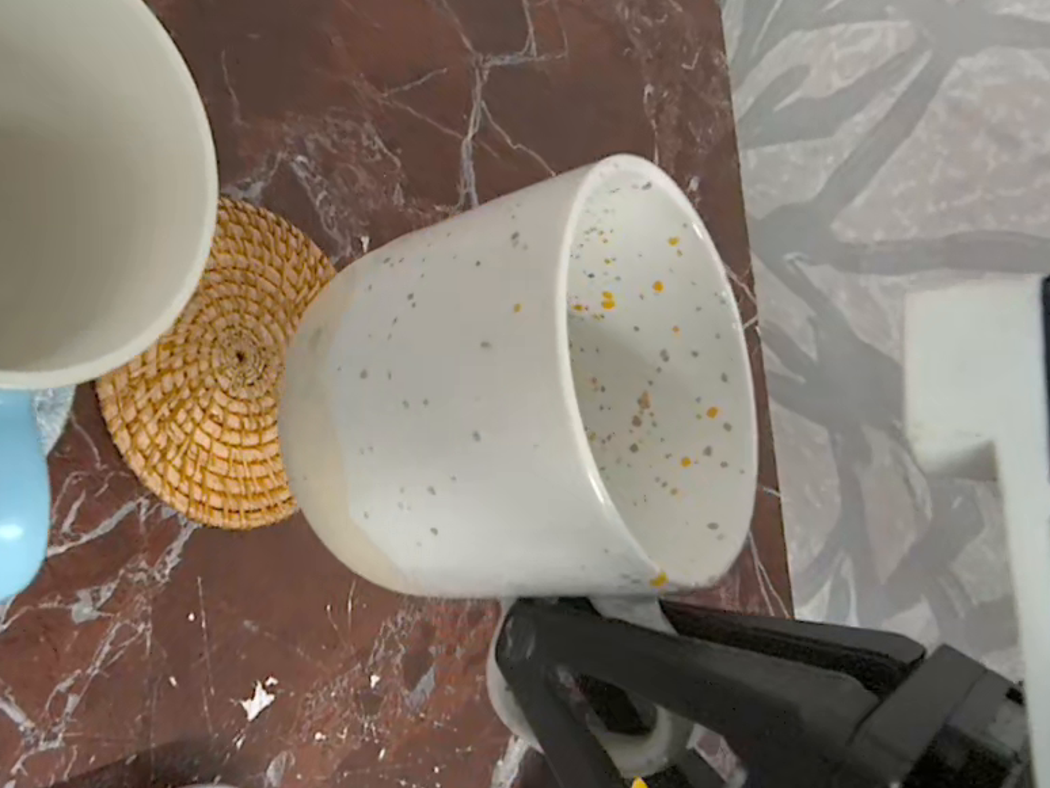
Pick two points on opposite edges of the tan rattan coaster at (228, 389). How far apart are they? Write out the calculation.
Actual size: about 10.4 cm
Edge pixels: (184, 517), (238, 198)
Size in pixels = sqrt((238 - 184)^2 + (517 - 198)^2) = 324 px
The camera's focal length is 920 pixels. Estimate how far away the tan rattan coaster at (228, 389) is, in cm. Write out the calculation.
Distance from the camera = focal length * actual size / size in pixels = 920 * 10.4 / 324 = 29.5 cm
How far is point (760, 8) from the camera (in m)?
0.687
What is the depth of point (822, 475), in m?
0.646
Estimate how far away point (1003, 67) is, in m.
0.574
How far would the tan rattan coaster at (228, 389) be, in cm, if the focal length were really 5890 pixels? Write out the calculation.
Distance from the camera = focal length * actual size / size in pixels = 5890 * 10.4 / 324 = 189.1 cm
